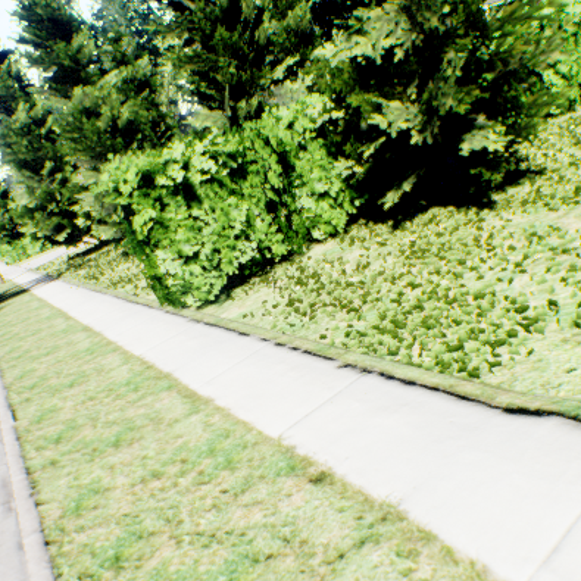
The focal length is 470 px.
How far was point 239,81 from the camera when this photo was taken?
53.6 ft

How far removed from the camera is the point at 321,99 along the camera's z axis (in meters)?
9.52

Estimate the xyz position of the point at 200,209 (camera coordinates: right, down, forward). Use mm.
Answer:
(-1629, -1400, 8636)

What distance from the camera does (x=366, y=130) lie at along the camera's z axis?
30.2 ft

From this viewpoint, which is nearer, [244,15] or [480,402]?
[480,402]

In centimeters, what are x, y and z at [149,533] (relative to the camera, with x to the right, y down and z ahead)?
(-106, 183, 332)

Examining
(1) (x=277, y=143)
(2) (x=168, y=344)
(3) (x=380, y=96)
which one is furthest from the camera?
(1) (x=277, y=143)

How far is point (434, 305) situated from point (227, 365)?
2.56 meters

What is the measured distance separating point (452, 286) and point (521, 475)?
137 inches

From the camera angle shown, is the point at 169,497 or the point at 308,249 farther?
the point at 308,249

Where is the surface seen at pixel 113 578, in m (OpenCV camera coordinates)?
(-1.22, 1.99, 3.00)

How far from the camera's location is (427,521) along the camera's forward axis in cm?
267

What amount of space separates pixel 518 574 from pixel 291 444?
1941 mm

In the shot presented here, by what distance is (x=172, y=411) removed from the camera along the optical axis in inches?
200

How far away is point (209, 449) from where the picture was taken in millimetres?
4114

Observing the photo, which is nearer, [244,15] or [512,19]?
[512,19]

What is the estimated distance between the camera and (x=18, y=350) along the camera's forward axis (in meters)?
10.4

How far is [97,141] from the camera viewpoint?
17463 millimetres

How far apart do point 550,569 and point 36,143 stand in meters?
27.8

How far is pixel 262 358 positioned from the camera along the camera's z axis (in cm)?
561

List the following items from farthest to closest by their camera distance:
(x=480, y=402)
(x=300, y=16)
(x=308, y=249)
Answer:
(x=300, y=16)
(x=308, y=249)
(x=480, y=402)

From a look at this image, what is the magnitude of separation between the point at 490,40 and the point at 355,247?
3752mm

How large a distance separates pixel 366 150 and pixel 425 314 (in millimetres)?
4236
